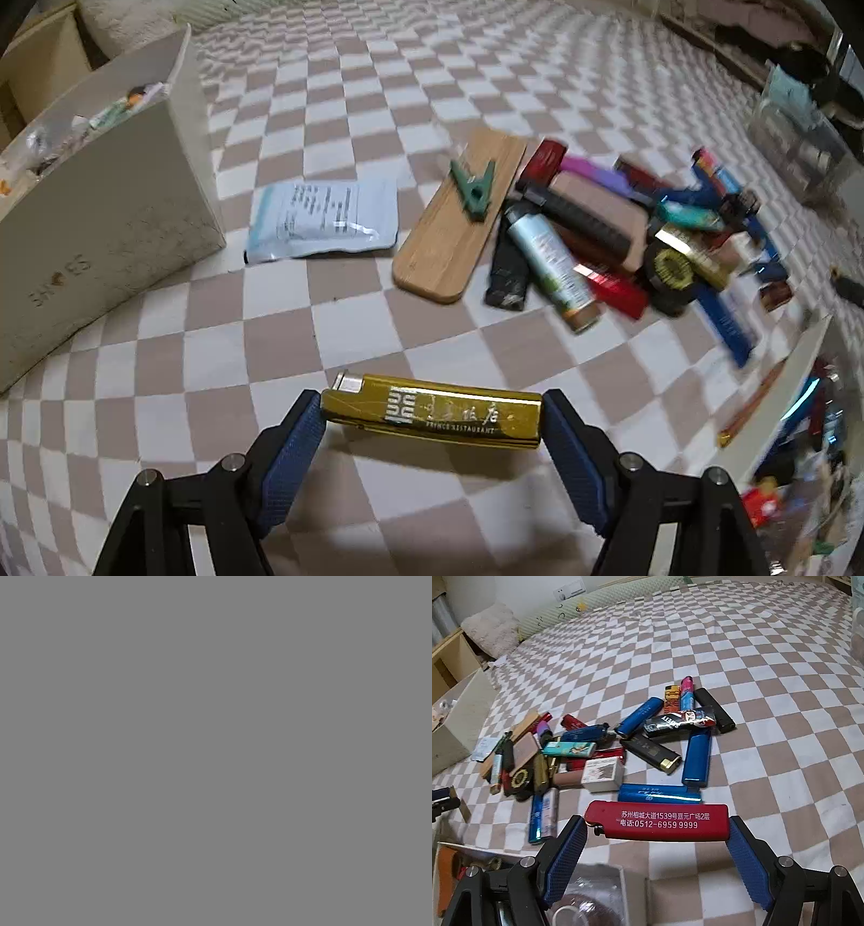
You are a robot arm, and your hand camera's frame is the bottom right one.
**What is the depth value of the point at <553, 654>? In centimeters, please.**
58 cm

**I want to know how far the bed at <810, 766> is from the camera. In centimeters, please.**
17 cm

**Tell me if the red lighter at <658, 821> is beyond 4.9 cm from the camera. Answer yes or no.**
Yes

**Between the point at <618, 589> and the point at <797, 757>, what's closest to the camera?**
The point at <797, 757>

